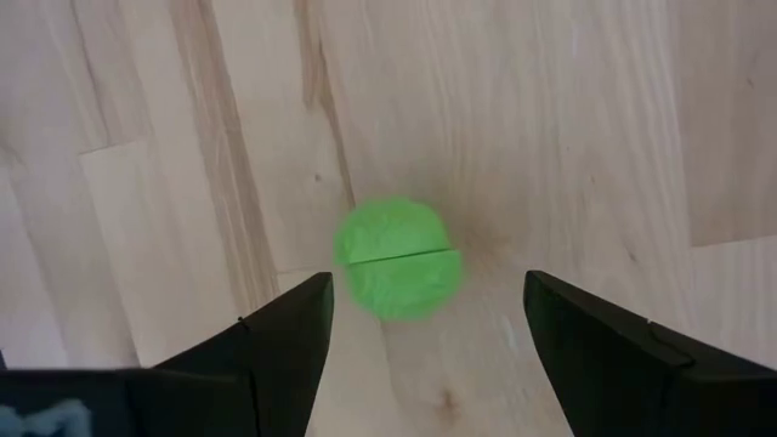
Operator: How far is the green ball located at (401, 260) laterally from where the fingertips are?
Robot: 0.6 cm to the left
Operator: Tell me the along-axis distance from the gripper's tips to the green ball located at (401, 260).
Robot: 3.5 cm
